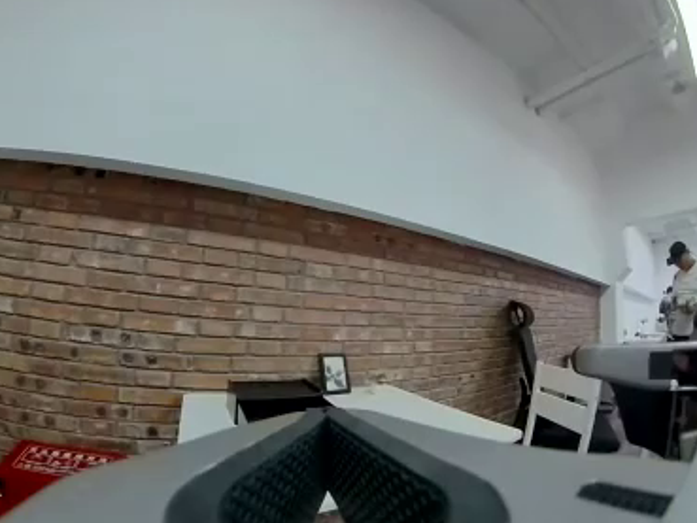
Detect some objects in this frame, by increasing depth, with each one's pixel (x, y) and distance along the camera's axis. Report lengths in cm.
- black tray: [248, 401]; 65.9 cm
- white side table: [203, 414]; 67.7 cm
- small framed picture: [333, 369]; 100.6 cm

